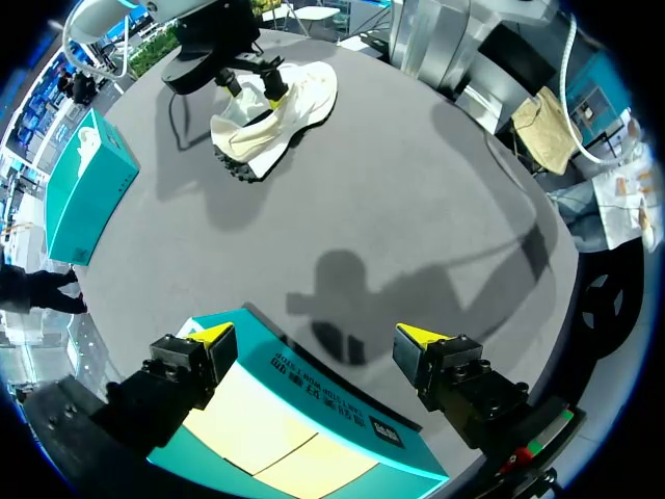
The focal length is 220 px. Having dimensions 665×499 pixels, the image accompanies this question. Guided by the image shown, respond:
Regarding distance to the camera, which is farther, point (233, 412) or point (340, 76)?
point (340, 76)

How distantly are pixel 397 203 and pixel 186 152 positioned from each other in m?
0.417

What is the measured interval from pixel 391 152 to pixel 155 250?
46.1 centimetres

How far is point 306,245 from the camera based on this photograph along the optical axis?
0.317 m

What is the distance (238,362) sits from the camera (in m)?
0.160

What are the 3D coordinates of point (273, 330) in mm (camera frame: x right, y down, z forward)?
(-75, 116, 295)

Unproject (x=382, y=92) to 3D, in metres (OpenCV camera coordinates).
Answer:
(0.123, -0.339, 0.375)

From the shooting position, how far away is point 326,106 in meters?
0.335

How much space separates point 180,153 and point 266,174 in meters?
0.219

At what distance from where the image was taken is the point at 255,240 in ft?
1.046

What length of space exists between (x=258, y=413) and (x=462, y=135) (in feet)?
2.122

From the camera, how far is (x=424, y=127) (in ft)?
1.173

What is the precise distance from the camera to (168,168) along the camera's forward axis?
34.6 cm

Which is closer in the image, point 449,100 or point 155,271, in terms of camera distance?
point 155,271

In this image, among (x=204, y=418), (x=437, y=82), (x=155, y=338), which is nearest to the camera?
(x=204, y=418)

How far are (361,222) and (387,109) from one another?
9.99 inches

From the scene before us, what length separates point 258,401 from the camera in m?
0.268

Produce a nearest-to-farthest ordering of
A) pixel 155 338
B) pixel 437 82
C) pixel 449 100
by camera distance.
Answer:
pixel 155 338
pixel 449 100
pixel 437 82

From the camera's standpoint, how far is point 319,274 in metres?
0.310

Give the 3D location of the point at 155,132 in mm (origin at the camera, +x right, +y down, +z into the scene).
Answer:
(-428, -293, 368)

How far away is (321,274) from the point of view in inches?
12.19

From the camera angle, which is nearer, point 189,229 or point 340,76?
point 189,229

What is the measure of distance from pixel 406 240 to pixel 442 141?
0.744ft
